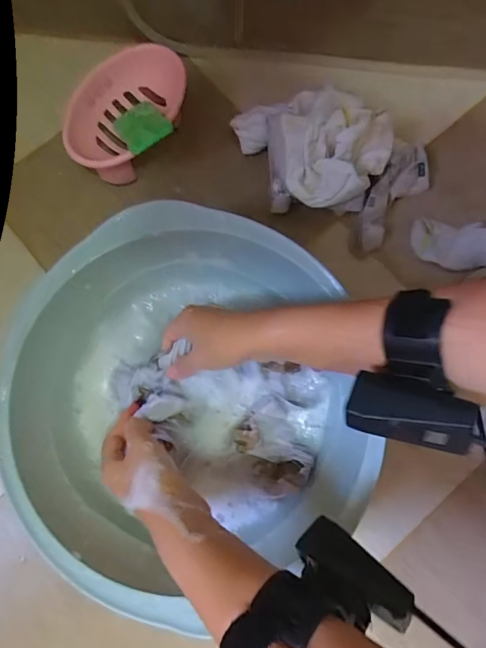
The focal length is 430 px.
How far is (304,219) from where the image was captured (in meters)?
0.52

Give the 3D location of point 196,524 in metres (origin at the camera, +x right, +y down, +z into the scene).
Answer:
(-0.031, 0.132, 0.284)

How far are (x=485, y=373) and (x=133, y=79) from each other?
463mm

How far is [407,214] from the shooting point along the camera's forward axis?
1.660 ft

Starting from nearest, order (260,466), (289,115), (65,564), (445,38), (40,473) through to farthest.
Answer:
(65,564)
(40,473)
(260,466)
(289,115)
(445,38)

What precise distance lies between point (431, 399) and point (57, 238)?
16.89 inches

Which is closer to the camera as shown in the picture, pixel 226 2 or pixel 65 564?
pixel 65 564

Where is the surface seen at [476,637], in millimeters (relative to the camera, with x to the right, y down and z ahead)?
(229, 308, 425)

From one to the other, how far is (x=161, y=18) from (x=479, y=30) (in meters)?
0.36

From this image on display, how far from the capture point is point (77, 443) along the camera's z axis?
41.9cm

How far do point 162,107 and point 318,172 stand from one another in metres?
0.20

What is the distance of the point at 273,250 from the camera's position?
0.38 meters

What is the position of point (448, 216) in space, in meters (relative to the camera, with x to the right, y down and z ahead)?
(0.242, -0.127, 0.510)

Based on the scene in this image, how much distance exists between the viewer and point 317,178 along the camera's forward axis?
18.00 inches

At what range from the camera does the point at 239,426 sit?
1.347 feet

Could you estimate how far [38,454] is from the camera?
0.38m

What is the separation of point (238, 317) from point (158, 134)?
0.706 feet

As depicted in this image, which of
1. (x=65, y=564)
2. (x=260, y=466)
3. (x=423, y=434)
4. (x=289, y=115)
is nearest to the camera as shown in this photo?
(x=423, y=434)

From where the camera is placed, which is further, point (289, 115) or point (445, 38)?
point (445, 38)

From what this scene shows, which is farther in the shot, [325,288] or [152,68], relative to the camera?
[152,68]

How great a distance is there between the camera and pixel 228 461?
0.41 meters

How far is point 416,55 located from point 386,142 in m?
0.17

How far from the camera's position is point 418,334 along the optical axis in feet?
0.86
